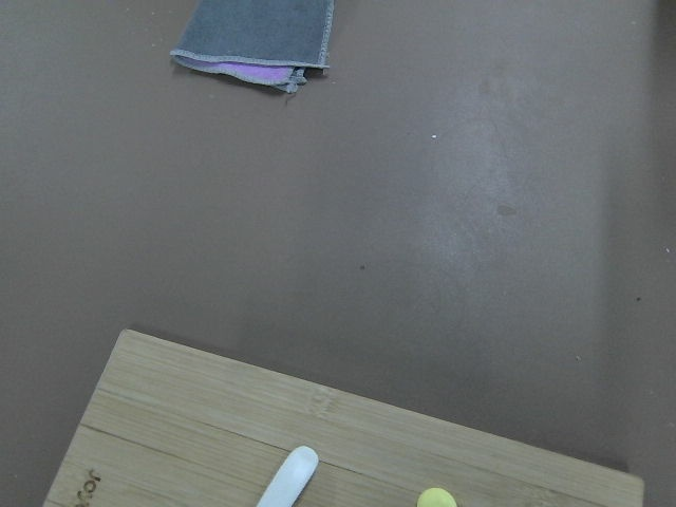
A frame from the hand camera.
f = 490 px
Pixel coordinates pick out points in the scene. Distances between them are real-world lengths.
Between the spot at <79, 172> and the spot at <495, 45>, how far is it? A rough figure will do. Reply in plain English.

The Euclidean distance from the spot at <495, 45> to the spot at <79, 172> measures 36 centimetres.

I'd like to know which is nearer the camera: the spot at <150, 378> or the spot at <360, 160>. Reply in plain English.

Measured from the camera, the closer of the spot at <150, 378> and the spot at <360, 160> is the spot at <150, 378>.

Report the point-to-point distance between the spot at <57, 240> and the spot at <405, 248>. A rough figure will do. Reply in plain English.

The spot at <57, 240> and the spot at <405, 248> sit about 27 centimetres from each other.

In this photo, does the spot at <57, 240> lie less than 70 centimetres from the point the shot was taken from? (yes/no)

yes

Am I right that the spot at <405, 248> is closer to the camera than the spot at <495, 45>, or not? (yes/no)

yes

